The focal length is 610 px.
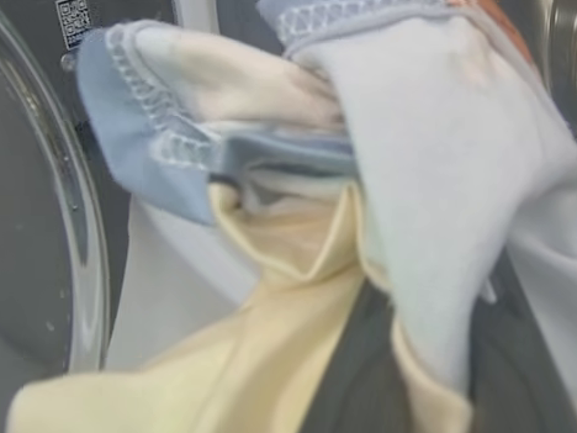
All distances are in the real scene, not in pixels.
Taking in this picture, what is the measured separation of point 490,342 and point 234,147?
54mm

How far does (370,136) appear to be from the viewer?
8.4cm

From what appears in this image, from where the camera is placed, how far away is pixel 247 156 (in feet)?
0.351

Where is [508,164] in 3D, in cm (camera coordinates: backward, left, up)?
(-8.2, -3.0, 0.7)

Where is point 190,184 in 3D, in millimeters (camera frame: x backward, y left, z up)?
(-113, 16, 6)

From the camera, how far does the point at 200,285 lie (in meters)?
0.407

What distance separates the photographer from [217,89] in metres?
0.108

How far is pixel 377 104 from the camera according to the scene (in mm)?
86

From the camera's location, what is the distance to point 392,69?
8.7cm

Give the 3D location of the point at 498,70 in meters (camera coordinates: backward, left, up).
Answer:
(-0.087, -0.031, 0.022)

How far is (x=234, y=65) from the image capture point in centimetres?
10.4

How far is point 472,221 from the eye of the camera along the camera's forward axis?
8.0cm

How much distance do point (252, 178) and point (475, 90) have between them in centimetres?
4.2

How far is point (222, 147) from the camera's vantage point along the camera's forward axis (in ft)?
0.353
